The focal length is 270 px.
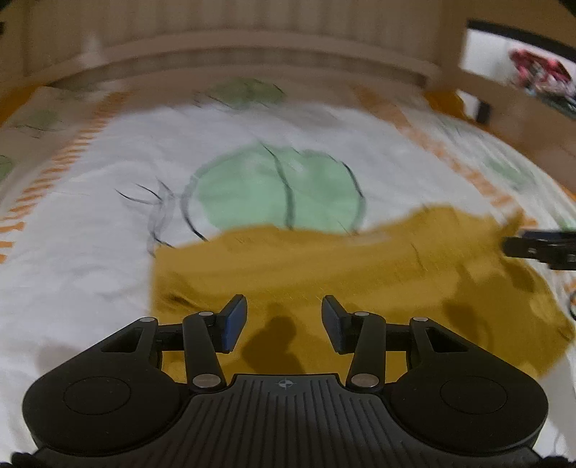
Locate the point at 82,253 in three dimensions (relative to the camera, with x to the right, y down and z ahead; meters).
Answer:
(-0.229, 0.015, 0.240)

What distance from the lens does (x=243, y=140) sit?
18.80 inches

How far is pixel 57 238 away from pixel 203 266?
21.4 cm

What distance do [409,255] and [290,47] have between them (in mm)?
953

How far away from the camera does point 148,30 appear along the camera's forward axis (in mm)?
672

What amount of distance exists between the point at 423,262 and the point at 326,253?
10.4cm

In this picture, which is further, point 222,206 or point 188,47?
point 188,47

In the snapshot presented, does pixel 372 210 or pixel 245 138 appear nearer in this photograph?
pixel 372 210

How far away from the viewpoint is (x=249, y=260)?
25.3 cm

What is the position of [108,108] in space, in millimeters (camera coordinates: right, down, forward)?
(-526, -394, 599)

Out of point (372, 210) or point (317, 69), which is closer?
point (372, 210)

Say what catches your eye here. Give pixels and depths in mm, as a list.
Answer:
- white printed sheet (90, 252): 244 mm
- post (449, 61): 877 mm
- small mustard-yellow garment (342, 259): 255 mm

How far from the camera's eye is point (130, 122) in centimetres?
53.7

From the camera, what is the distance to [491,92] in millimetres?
727

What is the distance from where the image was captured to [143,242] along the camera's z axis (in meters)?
0.271

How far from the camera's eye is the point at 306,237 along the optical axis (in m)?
0.279

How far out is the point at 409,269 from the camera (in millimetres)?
246

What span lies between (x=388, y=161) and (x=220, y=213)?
1.040ft
